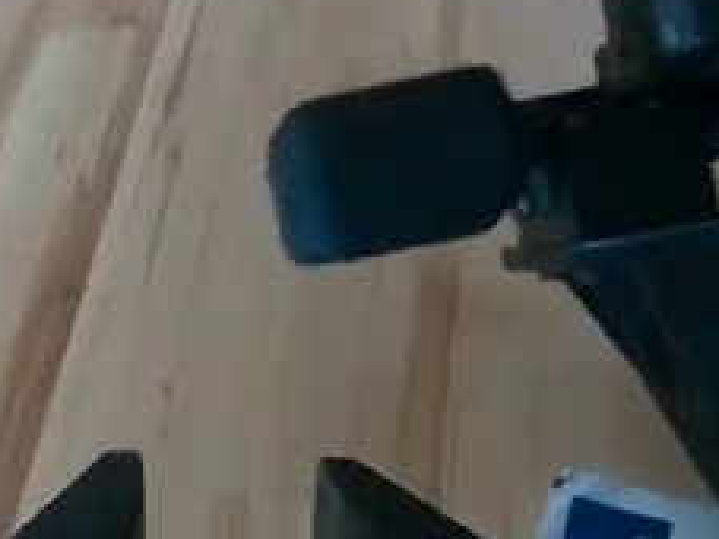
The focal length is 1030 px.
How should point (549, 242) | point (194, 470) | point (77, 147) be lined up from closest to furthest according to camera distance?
point (549, 242) < point (194, 470) < point (77, 147)

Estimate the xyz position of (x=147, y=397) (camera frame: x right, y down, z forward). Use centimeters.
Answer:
(-5.3, 3.2, 25.1)

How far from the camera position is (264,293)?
0.871 feet

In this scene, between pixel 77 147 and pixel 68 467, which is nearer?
pixel 68 467

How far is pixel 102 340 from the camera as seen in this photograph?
0.862 ft

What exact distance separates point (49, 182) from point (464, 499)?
15.8 cm

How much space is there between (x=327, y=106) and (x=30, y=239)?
0.143 metres

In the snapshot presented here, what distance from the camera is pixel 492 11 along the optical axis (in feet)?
1.044

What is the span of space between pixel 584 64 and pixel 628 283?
0.124m

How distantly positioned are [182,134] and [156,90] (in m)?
0.023

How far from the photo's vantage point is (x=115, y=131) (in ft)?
1.020

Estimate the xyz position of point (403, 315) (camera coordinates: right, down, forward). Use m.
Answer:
(0.009, 0.011, 0.256)

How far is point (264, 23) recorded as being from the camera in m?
0.331

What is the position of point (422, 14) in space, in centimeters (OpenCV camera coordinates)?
(1.7, -7.6, 32.2)

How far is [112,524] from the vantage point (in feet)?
0.271

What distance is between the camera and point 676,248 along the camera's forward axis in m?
0.190

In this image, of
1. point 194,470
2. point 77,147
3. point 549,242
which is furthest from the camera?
point 77,147

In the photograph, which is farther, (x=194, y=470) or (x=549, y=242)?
(x=194, y=470)

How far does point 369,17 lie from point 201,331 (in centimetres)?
12.0

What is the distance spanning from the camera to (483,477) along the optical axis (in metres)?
0.228

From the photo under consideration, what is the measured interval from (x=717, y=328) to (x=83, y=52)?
0.741 ft

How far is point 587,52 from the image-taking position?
0.992 feet

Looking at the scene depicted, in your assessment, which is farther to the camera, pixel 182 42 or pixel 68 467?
pixel 182 42
